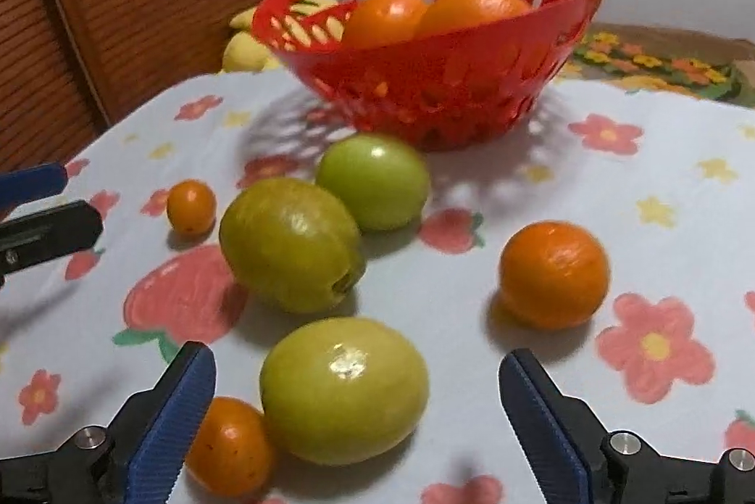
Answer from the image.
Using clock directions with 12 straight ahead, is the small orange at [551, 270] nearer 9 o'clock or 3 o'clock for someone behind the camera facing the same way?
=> 3 o'clock
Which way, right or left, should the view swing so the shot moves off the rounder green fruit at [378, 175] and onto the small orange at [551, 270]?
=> right
